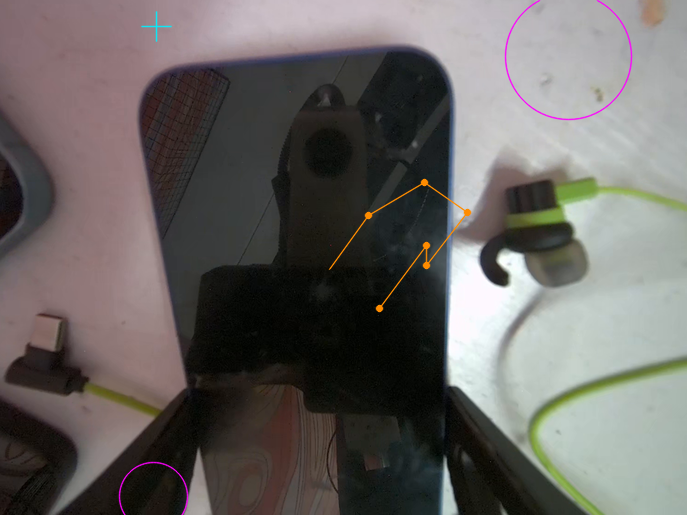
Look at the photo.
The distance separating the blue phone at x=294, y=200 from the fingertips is six centimetres.
